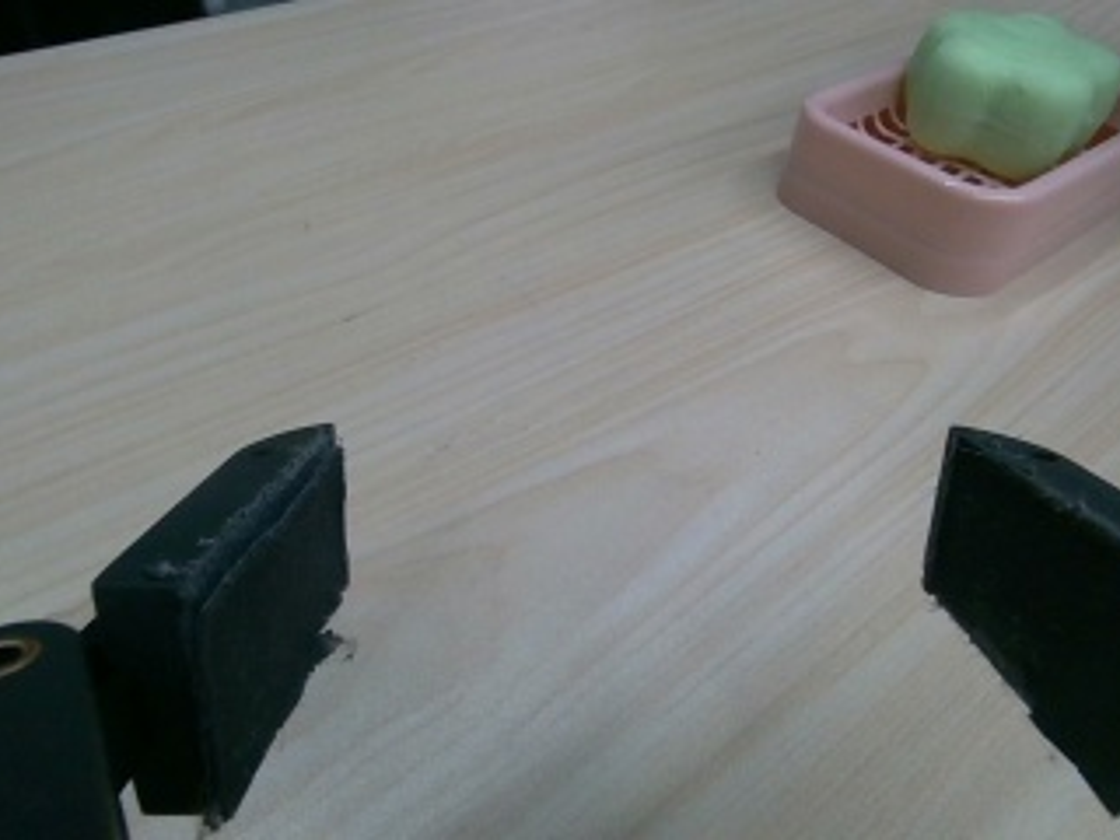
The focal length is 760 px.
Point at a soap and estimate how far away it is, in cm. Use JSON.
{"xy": [1006, 89], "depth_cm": 23.7}
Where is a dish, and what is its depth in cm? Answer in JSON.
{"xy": [967, 194], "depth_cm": 22.2}
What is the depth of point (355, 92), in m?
0.319
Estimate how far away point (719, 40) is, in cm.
36.8
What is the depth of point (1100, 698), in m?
0.073
